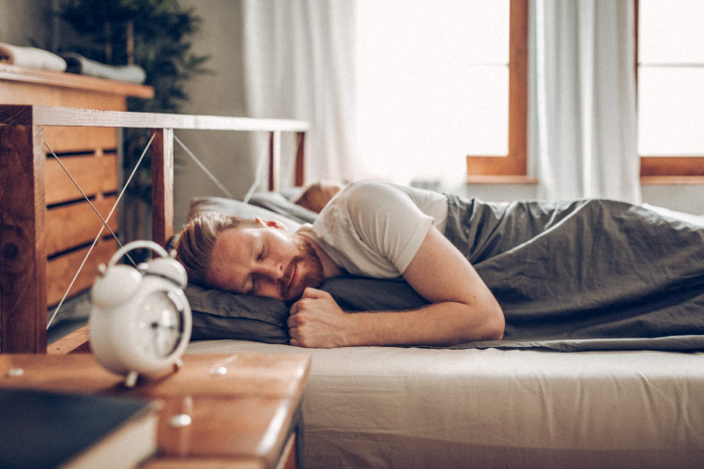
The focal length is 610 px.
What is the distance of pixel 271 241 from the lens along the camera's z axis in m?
1.19

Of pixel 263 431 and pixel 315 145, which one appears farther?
pixel 315 145

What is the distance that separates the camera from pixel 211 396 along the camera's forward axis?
22.8 inches

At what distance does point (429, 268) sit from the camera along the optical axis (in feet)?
3.83

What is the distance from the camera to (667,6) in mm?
2916

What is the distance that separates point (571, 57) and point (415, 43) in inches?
28.1

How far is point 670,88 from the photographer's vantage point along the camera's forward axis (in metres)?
2.97

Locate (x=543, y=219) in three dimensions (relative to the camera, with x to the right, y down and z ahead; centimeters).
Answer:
(46, -4, 147)

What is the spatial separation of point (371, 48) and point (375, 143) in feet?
1.41

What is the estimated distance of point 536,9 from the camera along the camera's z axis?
9.16ft

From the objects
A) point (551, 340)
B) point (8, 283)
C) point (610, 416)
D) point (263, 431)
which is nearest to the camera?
point (263, 431)

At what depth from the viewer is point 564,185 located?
2.81 m

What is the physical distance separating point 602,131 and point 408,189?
169 centimetres

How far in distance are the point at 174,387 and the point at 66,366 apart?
15cm

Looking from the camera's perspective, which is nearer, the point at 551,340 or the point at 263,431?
the point at 263,431

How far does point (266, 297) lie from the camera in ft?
3.97

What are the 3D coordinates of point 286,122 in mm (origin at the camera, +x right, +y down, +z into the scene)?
(-257, -442, 2385)

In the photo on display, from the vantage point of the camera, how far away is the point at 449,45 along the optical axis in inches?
108

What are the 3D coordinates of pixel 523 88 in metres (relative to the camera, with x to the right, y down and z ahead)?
(0.83, -0.71, 2.94)

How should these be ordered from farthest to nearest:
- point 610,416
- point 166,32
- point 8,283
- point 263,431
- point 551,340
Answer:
point 166,32 > point 551,340 > point 610,416 > point 8,283 > point 263,431

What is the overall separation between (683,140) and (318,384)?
107 inches

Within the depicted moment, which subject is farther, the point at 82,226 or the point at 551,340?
the point at 82,226

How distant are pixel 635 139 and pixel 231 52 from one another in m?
1.95
